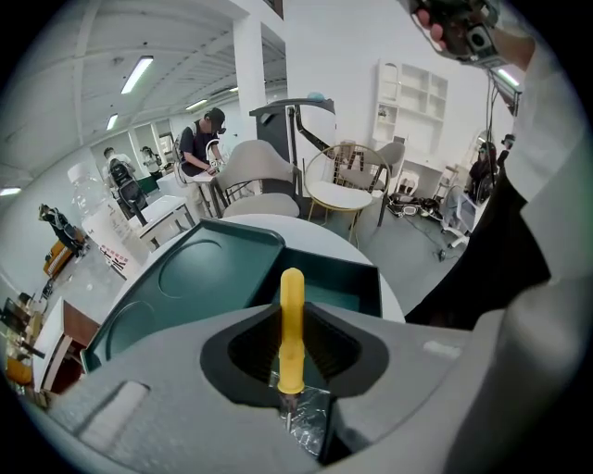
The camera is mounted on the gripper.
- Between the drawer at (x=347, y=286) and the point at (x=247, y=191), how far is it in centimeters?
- The direct distance between the point at (x=247, y=191) and the drawer at (x=347, y=286) works out to 210.7 cm.
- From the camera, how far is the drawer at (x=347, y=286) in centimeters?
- The z-distance from the camera to the drawer at (x=347, y=286) is 16.9 cm.
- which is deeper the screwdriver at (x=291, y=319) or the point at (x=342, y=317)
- Of the two, the screwdriver at (x=291, y=319) and the point at (x=342, y=317), the farther is the screwdriver at (x=291, y=319).
